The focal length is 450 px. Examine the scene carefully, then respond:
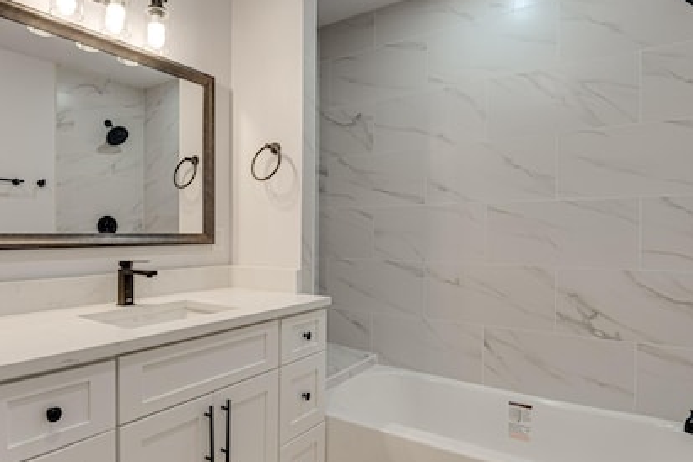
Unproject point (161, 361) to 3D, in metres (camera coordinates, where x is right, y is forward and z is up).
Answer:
(-0.52, 1.19, -0.36)

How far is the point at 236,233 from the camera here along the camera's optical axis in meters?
2.23

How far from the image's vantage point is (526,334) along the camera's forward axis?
2.33m

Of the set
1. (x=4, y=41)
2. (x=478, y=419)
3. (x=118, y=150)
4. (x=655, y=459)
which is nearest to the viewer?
(x=4, y=41)

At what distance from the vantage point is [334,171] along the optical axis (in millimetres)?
2866

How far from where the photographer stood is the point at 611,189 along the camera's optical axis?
2.17 m

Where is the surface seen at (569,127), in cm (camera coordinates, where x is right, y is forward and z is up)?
(101, 225, 48)

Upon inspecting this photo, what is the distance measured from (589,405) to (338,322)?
1.35m

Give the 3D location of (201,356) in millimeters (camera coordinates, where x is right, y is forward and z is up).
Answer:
(-444, 1321, -382)

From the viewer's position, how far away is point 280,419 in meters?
1.65

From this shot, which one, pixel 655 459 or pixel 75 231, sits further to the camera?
pixel 655 459

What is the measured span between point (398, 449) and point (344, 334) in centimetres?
110

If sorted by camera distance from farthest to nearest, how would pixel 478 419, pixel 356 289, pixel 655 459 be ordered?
pixel 356 289 → pixel 478 419 → pixel 655 459

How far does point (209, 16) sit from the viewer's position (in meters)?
2.13

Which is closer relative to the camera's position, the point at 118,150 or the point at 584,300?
the point at 118,150

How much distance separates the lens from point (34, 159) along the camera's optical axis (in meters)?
1.43

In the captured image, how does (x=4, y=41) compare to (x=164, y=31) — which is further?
(x=164, y=31)

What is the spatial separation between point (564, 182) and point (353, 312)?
133 cm

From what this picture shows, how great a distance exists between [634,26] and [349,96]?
140cm

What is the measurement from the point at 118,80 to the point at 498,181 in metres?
1.82

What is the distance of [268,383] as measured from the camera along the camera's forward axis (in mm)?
1585

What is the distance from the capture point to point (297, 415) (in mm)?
1751

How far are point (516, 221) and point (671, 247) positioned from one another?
60cm
